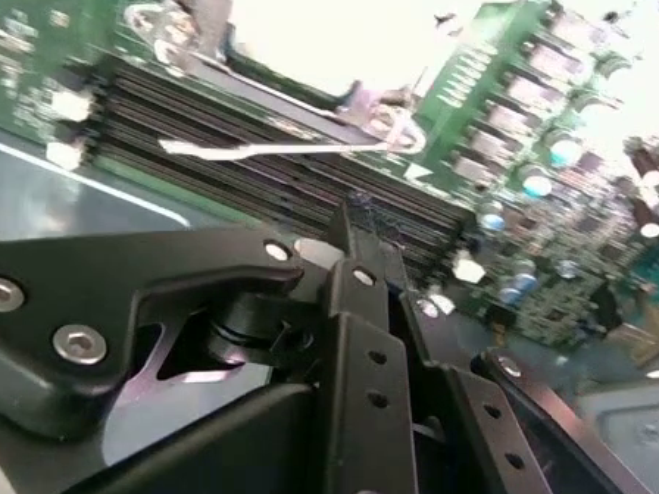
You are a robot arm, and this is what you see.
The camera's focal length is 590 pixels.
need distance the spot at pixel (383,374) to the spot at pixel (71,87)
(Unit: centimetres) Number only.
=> 14.7
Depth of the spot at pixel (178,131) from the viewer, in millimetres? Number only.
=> 205
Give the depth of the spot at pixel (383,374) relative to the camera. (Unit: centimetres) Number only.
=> 8.7
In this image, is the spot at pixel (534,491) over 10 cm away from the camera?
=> no
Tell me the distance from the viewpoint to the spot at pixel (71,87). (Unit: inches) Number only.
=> 7.2
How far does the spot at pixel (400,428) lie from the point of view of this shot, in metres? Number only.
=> 0.077
